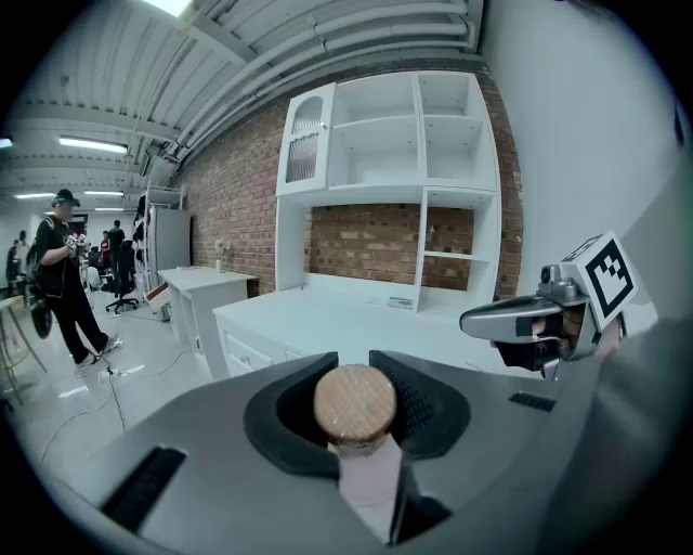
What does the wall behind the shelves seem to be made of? Brick
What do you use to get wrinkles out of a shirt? An iron
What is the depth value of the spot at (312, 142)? 0.66 m
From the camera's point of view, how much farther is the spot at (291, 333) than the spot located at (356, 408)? 0.39 m
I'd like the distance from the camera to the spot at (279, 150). 1.10 m
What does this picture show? A gripper holds an object with a round, wood-look end in front of a white hutch with mostly empty shelves, while a second gripper is at the right and people are in the room at the left.
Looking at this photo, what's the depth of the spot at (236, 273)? 1.38 m
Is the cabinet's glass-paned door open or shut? The glass-paned door is shut.
